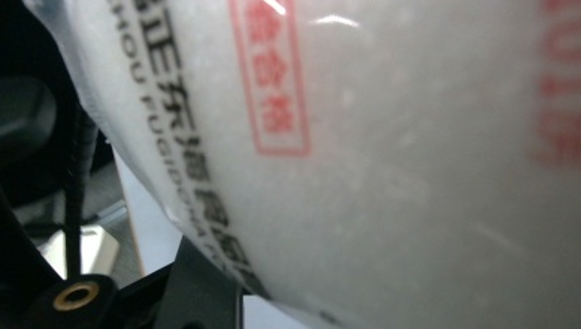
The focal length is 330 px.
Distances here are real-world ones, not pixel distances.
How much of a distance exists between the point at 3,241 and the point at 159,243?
140 millimetres

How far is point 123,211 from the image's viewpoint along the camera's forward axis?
119.2 centimetres

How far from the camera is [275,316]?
0.169 meters

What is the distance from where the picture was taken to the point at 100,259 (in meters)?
1.008

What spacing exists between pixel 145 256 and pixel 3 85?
15.1cm

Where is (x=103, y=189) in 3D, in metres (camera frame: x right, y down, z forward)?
(-0.736, 0.097, 1.297)

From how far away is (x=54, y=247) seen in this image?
1040 mm

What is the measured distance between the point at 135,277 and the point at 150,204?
93.6 centimetres

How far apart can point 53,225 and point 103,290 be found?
1372 millimetres

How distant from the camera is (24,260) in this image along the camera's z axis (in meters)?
0.276

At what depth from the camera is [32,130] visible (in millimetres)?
196

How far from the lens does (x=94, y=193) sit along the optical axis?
50.85 inches

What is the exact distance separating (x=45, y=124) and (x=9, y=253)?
13.3cm

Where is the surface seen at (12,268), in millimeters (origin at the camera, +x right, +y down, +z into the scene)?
(-227, 85, 271)

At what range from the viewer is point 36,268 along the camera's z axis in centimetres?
28.5

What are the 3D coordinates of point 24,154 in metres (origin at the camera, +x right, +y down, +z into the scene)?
(-0.159, -0.006, 0.198)

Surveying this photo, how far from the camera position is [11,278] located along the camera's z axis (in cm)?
27.4
